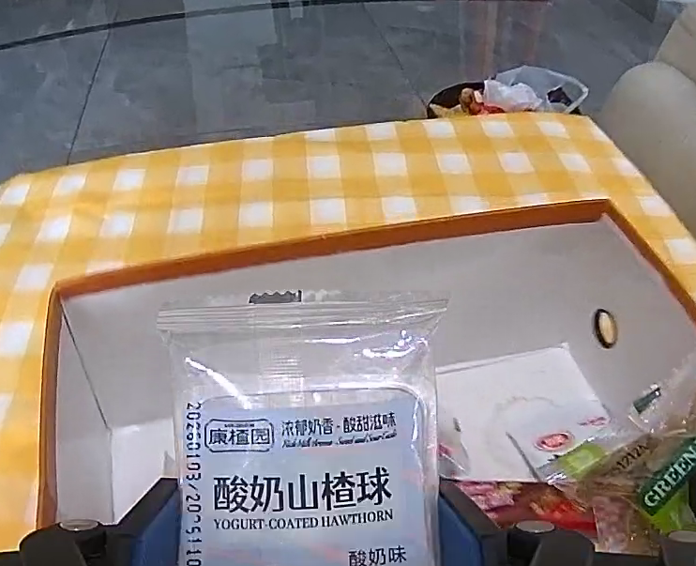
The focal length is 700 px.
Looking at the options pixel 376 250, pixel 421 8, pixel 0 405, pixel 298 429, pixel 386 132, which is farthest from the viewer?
pixel 421 8

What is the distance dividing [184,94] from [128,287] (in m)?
1.424

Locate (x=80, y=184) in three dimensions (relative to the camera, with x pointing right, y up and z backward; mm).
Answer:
(-232, 89, -577)

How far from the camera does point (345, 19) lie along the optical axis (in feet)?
6.627

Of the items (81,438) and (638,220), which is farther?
(638,220)

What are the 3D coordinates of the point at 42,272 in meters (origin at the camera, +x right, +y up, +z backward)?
(-0.226, 0.010, -0.487)

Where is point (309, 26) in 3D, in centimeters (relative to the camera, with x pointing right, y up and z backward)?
(-10.9, 75.8, -197.6)

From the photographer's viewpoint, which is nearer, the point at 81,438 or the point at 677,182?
the point at 81,438

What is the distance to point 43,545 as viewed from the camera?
8.9cm

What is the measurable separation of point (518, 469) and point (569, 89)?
841 mm

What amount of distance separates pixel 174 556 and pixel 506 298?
294 millimetres

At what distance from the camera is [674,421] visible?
189mm

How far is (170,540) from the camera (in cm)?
12.4

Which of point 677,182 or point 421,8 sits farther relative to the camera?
point 421,8

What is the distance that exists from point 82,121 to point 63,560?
1626 mm

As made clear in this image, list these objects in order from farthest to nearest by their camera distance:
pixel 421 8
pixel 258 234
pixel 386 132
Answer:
pixel 421 8 → pixel 386 132 → pixel 258 234

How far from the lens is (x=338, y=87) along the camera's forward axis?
165.3 cm

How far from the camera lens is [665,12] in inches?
82.49

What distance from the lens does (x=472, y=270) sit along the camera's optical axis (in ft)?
1.208

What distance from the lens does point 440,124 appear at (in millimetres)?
647

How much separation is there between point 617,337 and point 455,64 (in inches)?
60.18

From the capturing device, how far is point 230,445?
0.140 meters

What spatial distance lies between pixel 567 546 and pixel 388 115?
4.892 feet
